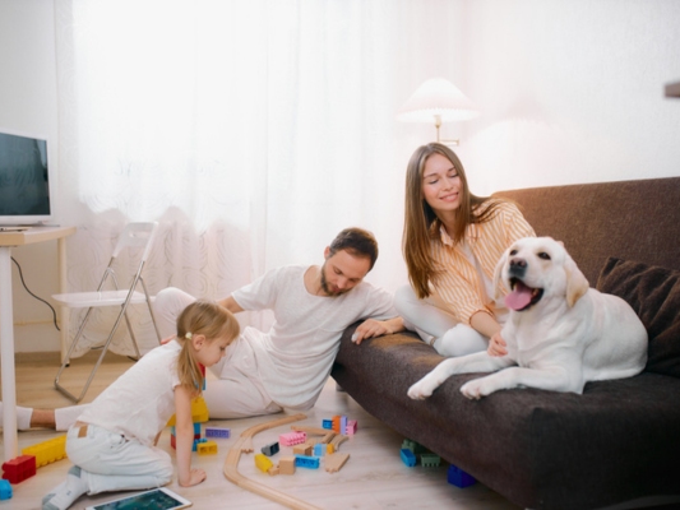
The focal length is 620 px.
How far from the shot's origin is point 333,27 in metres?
3.43

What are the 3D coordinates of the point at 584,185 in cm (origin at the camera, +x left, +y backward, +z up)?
(-88, -222, 25)

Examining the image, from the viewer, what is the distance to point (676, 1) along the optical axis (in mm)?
2089

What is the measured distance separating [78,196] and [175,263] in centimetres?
59

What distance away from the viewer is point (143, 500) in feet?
5.36

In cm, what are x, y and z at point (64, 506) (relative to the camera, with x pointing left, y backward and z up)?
(71, -161, -65)

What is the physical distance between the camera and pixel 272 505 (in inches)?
64.7

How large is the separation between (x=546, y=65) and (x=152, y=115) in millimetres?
1975

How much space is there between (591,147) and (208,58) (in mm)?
1972

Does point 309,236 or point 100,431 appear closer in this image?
point 100,431

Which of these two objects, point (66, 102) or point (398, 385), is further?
point (66, 102)

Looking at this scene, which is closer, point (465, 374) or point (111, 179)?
point (465, 374)

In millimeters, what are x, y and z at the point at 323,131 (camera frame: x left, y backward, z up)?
(91, -3440, 682)

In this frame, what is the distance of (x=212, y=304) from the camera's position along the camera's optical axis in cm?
189

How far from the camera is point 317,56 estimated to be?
341 centimetres

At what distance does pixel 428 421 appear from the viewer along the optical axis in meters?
1.66

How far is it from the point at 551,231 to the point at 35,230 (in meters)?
1.92

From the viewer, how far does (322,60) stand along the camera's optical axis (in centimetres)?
342

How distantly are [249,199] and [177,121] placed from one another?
21.5 inches

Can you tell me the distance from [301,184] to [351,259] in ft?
4.54

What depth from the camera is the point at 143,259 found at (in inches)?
109
